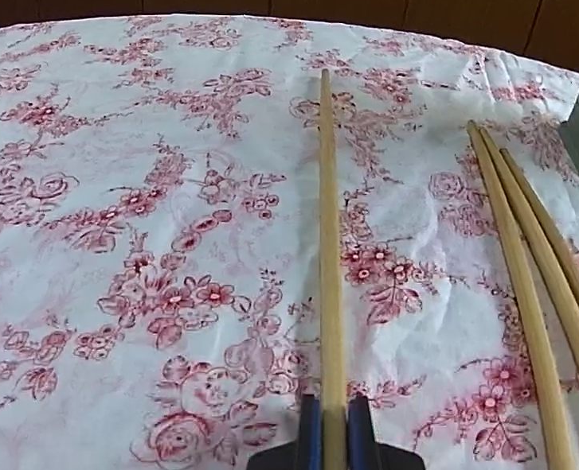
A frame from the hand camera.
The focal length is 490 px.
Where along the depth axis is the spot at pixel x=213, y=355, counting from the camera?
5.4 inches
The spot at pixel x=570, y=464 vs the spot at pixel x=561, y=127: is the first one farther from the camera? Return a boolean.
false
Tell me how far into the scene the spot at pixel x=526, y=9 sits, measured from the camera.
46.2 inches
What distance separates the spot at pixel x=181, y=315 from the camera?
5.8 inches
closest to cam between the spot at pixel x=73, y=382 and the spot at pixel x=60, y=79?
the spot at pixel x=73, y=382
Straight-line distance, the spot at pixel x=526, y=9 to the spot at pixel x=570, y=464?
55.5 inches
